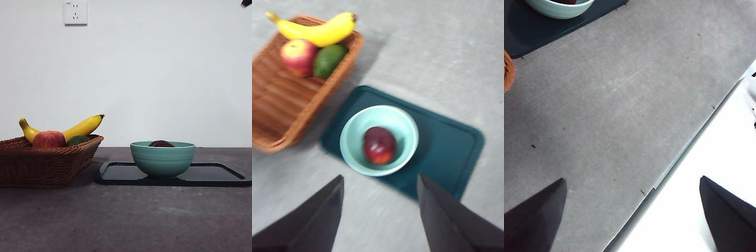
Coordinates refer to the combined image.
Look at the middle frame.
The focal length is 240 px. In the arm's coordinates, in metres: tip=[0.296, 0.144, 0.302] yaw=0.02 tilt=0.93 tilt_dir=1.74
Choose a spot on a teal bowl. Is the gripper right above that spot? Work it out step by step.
Teal bowl: pixel (353, 137)
Going straight down, the gripper lands at: (413, 239)
Error right in the picture ≈ -0.090 m
Error up in the picture ≈ 0.153 m
Picture right, in the arm's axes = (cos(yaw), sin(yaw)) = (cos(0.02), sin(0.02)) = (1.000, 0.020)
Picture up, in the arm's axes = (-sin(yaw), cos(yaw)) = (-0.020, 1.000)
Move = error right × picture right + error up × picture up = -0.090 × (1.000, 0.020) + 0.153 × (-0.020, 1.000) = (-0.093, 0.151) m
New position = tip + move = (0.296, 0.144) + (-0.093, 0.151) = (0.203, 0.295) m
Length of the move = √((-0.093)² + 0.151²) = 0.177 m
Lined up (within 0.02 m)? 0.177 ≥ 0.02, so no
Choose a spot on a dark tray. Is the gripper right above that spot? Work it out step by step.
Dark tray: pixel (446, 144)
Going straight down, the gripper lands at: (413, 239)
Error right in the picture ≈ 0.068 m
Error up in the picture ≈ 0.147 m
Picture right, in the arm's axes = (cos(yaw), sin(yaw)) = (cos(0.02), sin(0.02)) = (1.000, 0.020)
Picture up, in the arm's axes = (-sin(yaw), cos(yaw)) = (-0.020, 1.000)
Move = error right × picture right + error up × picture up = 0.068 × (1.000, 0.020) + 0.147 × (-0.020, 1.000) = (0.065, 0.148) m
New position = tip + move = (0.296, 0.144) + (0.065, 0.148) = (0.361, 0.292) m
Length of the move = √(0.065² + 0.148²) = 0.162 m
Lined up (within 0.02 m)? 0.162 ≥ 0.02, so no
